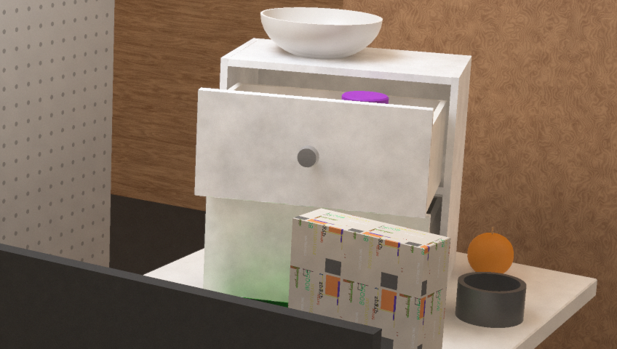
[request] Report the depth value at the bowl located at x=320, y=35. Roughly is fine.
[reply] 2.0 metres
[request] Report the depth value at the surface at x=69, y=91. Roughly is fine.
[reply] 2.4 metres
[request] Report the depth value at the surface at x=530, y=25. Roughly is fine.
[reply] 2.4 metres
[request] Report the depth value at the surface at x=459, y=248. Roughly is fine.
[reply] 2.5 metres
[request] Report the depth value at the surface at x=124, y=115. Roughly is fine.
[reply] 4.9 metres
